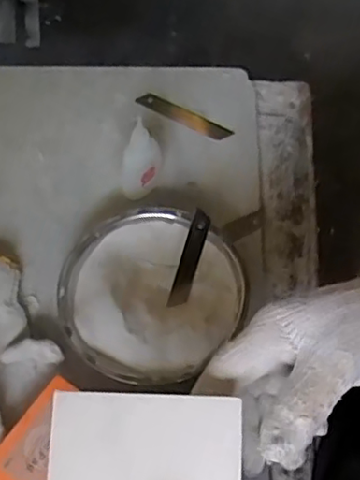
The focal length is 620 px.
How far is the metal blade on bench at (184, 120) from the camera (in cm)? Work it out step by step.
Endpoints: (139, 96), (228, 137)
Actual size ≈ 9.8 cm
Size in pixels = √((228 − 139)² + (137 − 96)²) = 98 px
Distance from the camera = focal length × actual size ÷ size in pixels = 620 × 9.8 ÷ 98 = 62.0 cm
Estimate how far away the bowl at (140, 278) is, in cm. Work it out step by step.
Endpoints: (56, 298), (247, 298)
Actual size ≈ 15.6 cm
Size in pixels = 247 − 56 = 191 px
Distance from the camera = focal length × actual size ÷ size in pixels = 620 × 15.6 ÷ 191 = 50.6 cm
